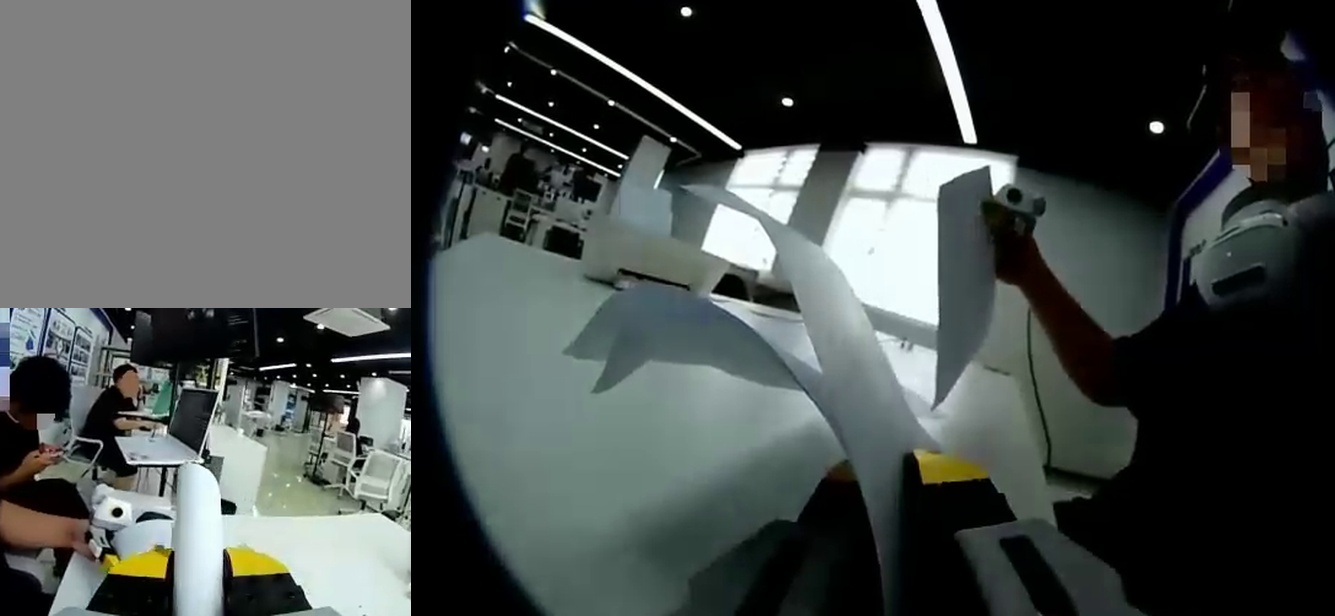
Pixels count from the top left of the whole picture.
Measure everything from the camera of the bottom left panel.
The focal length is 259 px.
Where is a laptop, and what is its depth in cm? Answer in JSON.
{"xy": [172, 430], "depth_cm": 114.2}
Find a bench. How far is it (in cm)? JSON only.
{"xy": [344, 564], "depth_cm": 55.6}
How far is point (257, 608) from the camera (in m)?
0.064
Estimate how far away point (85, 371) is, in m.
4.064
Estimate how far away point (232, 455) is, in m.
2.250
